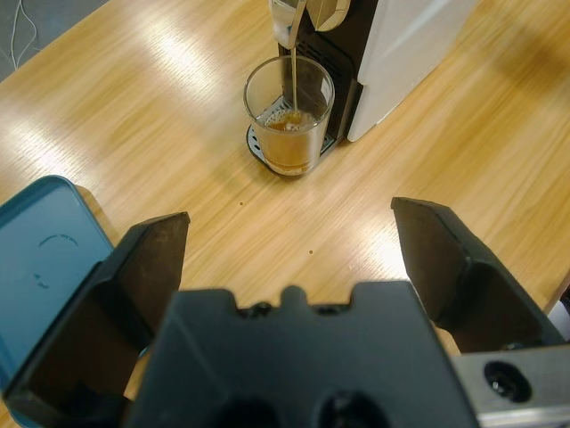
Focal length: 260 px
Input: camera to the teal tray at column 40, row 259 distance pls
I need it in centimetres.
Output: 28.9 cm
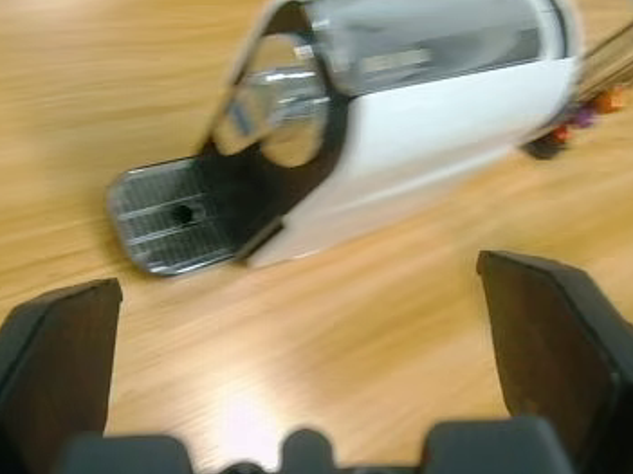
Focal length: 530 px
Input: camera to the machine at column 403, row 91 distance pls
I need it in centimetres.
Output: 28.5 cm
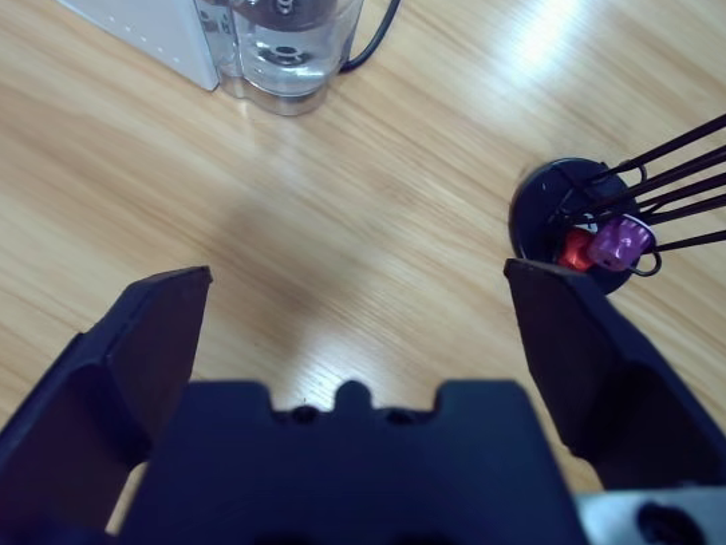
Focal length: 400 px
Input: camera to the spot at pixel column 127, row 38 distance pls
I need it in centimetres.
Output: 26.7 cm
